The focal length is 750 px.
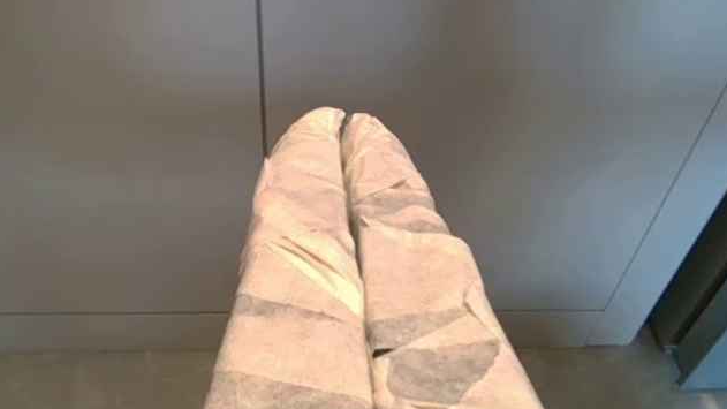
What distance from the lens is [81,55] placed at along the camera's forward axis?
669 mm

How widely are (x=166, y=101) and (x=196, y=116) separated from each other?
3.5 centimetres

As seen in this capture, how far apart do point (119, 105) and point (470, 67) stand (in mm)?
343

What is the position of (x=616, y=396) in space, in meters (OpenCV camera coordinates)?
(0.345, 0.267, 1.118)

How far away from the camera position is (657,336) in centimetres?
116.9

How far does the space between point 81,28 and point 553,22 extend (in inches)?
16.70

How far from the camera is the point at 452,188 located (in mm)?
869

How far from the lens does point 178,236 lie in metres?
0.897

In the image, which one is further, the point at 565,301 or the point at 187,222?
the point at 565,301

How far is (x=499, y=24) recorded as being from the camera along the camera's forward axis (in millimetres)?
698

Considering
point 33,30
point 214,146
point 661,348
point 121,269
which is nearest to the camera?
point 33,30

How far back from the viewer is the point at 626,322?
1.127 meters

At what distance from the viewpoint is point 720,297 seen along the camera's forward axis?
3.285ft

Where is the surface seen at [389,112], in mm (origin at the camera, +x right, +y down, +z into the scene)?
(21, -93, 759)

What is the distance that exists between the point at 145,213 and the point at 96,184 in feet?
0.237

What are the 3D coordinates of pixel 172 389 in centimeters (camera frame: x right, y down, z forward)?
(-28.0, 26.6, 107.1)

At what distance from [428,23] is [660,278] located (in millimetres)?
544

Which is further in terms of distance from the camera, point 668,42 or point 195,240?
point 195,240

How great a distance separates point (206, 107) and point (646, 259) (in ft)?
1.962

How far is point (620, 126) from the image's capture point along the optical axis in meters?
0.814

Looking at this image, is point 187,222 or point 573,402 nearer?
point 187,222

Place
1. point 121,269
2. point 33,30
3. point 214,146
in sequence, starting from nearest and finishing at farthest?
point 33,30 → point 214,146 → point 121,269

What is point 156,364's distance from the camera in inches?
43.07
